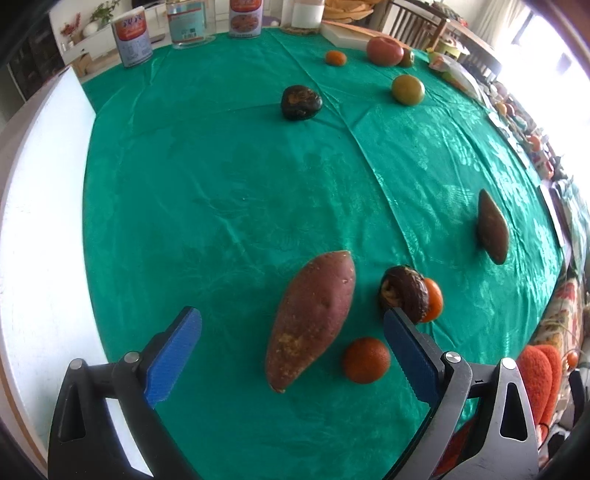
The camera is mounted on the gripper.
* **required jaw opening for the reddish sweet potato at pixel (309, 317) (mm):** 37
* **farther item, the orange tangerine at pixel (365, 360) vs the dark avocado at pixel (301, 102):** dark avocado
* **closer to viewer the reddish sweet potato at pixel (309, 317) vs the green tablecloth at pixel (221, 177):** reddish sweet potato
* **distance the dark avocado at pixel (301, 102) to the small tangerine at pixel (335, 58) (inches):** 6.6
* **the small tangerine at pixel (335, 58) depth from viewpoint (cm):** 25.5
